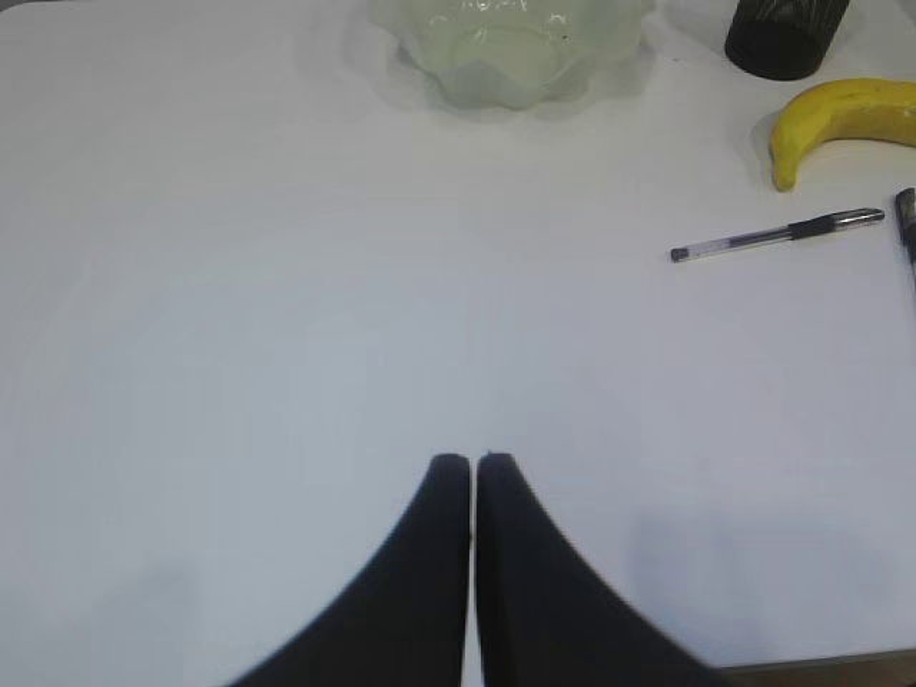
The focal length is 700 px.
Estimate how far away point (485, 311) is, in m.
0.423
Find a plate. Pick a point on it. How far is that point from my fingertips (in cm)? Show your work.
Where the fingertips would meet: at (472, 506), depth ≈ 12.0 cm
Plate: at (508, 47), depth ≈ 59.1 cm
Forward = object depth − fingertip depth = 59.1 − 12.0 = 47.1 cm
Right of the fingertips ≈ 3.9 cm
Down from the fingertips ≈ -26.0 cm
Total distance = √(forward² + right² + down²) = √(47.1² + 3.9² + (-26.0)²) = 53.9 cm
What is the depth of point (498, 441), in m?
0.370
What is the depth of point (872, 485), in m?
0.360
